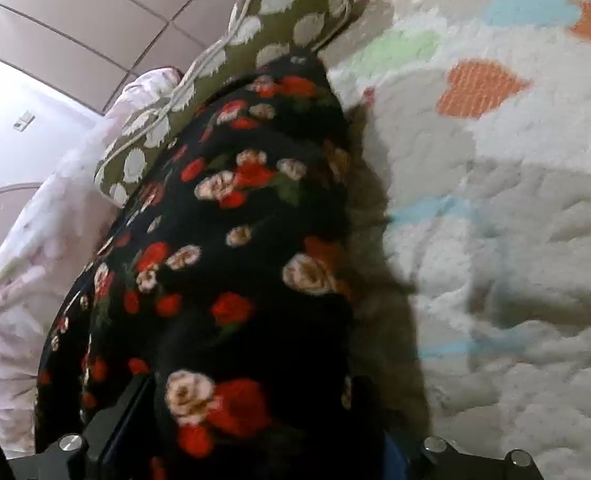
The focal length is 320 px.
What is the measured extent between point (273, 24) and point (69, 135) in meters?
1.97

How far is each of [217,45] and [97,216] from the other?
411 millimetres

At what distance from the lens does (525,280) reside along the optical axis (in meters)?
0.10

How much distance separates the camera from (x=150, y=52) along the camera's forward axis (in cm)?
158.7

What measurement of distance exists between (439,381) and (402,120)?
0.489 ft

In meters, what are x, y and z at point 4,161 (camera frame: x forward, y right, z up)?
(1.173, -1.511, 0.516)

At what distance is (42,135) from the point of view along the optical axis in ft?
4.73

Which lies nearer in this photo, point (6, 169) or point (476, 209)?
point (476, 209)

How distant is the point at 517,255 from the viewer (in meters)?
0.10

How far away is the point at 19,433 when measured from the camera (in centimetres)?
33.8

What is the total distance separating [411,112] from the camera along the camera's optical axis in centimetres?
18.2

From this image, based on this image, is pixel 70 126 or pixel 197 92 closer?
pixel 197 92

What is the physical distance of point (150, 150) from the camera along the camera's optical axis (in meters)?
0.35

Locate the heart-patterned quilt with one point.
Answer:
[519, 246]

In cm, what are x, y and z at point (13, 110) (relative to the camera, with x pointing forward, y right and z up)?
(131.0, -165.8, 91.1)

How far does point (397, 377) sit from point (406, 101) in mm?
166

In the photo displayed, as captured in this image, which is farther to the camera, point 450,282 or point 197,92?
point 197,92

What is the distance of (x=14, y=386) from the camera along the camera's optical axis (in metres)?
0.34
